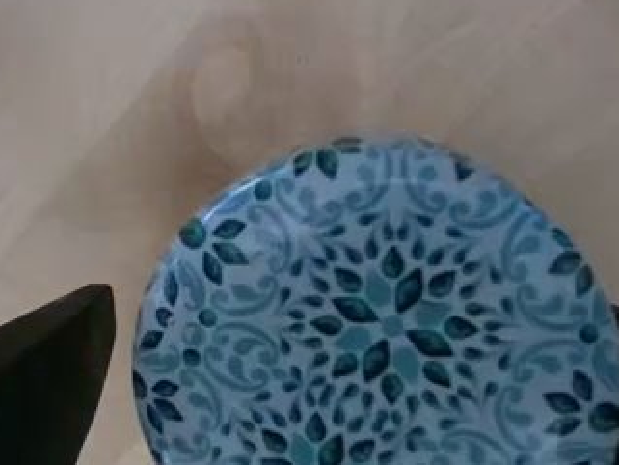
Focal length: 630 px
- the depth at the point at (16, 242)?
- 12.1 centimetres
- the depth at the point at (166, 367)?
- 8.5 centimetres
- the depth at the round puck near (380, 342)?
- 8.2 centimetres
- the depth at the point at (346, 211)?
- 7.9 centimetres
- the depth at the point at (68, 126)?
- 11.4 centimetres
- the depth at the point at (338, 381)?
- 8.4 centimetres
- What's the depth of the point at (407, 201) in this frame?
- 7.8 centimetres
